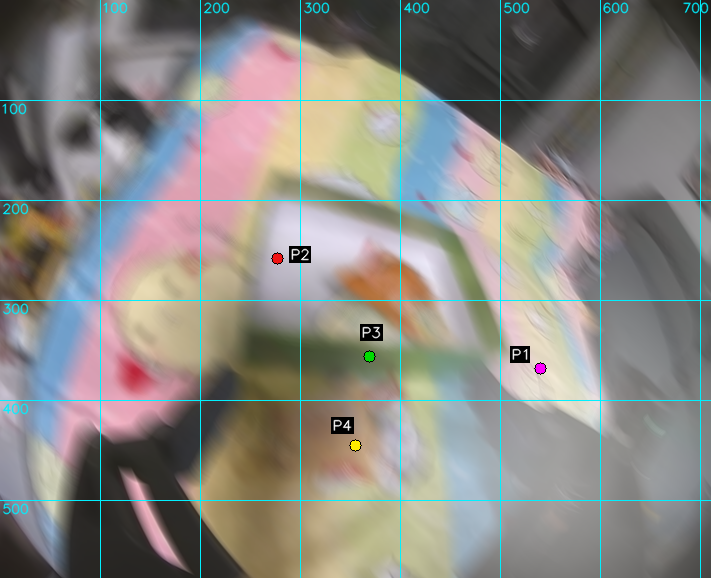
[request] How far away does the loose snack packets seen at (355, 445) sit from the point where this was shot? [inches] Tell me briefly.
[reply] It's about 6.5 inches away.
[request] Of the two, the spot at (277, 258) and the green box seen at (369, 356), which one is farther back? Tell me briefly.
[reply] I think the spot at (277, 258).
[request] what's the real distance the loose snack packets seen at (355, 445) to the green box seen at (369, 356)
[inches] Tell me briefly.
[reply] Looks like 2.8 inches.
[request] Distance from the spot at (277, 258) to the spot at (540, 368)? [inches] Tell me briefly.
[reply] It's about 18.5 inches.
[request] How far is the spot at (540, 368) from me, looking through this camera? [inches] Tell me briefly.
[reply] Somewhere near 15.7 inches.
